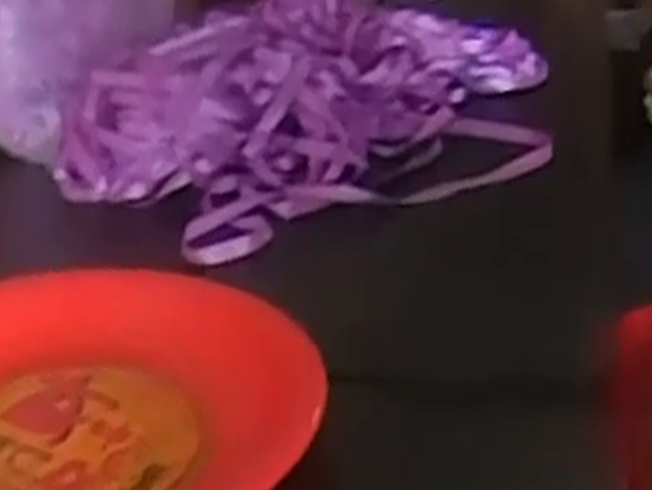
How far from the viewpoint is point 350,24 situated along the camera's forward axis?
1.053 metres

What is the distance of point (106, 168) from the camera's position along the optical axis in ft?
2.554

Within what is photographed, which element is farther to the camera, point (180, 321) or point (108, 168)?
point (108, 168)

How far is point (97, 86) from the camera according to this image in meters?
0.788

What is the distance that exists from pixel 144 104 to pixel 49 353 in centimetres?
20.9

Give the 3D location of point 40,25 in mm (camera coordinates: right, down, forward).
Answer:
(-188, -144, 856)

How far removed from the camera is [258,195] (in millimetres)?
779

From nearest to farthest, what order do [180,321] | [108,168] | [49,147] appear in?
1. [180,321]
2. [108,168]
3. [49,147]

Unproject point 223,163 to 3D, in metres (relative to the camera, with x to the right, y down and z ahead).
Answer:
(-0.063, -0.050, 0.789)

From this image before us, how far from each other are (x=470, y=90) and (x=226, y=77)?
224 millimetres

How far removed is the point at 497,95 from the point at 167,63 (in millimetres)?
281

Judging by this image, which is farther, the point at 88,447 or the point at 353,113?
the point at 353,113

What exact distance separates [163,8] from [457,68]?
22.6 cm

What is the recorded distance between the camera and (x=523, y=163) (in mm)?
822

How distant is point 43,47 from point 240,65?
0.458 feet

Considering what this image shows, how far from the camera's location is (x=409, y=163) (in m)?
0.843

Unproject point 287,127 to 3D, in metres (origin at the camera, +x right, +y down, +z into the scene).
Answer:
(-0.024, -0.073, 0.807)

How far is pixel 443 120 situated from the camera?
880mm

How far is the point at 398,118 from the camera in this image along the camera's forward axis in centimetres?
88.3

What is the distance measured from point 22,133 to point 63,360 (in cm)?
28.8

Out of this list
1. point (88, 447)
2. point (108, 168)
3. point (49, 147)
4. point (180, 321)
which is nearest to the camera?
point (88, 447)

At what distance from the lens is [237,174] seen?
2.585 ft
